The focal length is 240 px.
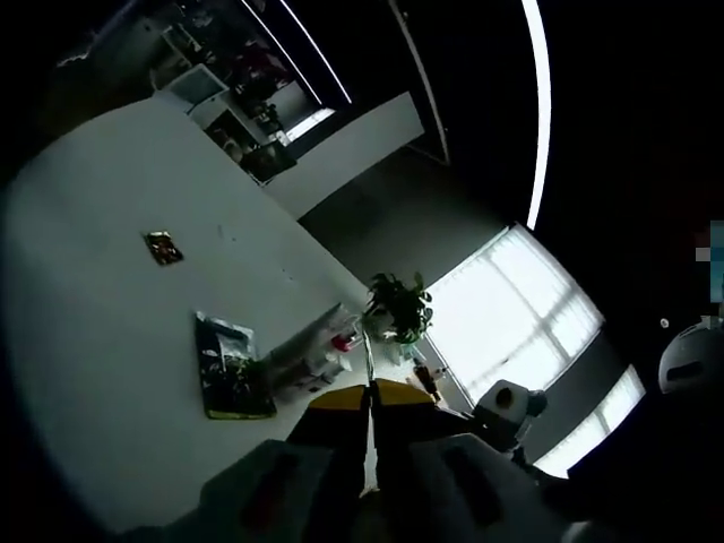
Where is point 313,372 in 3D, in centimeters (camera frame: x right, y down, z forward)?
(-7.5, 14.5, 31.5)

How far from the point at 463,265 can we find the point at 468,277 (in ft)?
0.535

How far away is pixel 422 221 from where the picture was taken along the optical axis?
3130mm

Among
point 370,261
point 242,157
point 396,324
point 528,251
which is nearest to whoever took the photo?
point 396,324

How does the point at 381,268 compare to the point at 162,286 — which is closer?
the point at 162,286

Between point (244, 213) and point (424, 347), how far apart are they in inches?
89.53

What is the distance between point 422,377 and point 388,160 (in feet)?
12.134

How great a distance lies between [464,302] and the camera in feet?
8.238

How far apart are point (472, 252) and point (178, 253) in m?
2.868

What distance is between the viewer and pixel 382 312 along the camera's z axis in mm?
1135

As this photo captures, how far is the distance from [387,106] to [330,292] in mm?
2635

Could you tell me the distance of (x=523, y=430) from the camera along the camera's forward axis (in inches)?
7.89

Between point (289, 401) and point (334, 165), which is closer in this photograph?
point (289, 401)

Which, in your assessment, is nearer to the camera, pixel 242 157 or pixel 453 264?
pixel 242 157

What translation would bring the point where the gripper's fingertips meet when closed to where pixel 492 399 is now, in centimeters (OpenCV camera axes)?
(16.3, 11.2, 11.5)

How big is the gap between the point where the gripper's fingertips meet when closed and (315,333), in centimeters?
21.9

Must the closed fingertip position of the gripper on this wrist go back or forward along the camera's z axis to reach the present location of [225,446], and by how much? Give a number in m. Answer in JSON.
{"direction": "forward", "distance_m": 0.056}

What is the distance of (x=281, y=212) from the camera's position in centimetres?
106.2

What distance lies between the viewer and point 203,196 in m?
0.476

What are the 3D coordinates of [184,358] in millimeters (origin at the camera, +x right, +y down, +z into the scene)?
(-223, 106, 216)

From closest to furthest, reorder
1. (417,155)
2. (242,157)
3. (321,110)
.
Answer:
(242,157) → (417,155) → (321,110)

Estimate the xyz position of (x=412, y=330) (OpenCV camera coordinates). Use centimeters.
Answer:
(22.5, 29.1, 112.8)

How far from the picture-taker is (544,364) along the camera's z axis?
1.800m

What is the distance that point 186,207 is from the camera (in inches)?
15.17

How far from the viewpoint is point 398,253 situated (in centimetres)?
304.4

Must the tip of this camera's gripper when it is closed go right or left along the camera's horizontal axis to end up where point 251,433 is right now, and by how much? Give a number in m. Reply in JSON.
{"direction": "left", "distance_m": 0.144}

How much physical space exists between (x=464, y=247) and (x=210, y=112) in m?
3.089
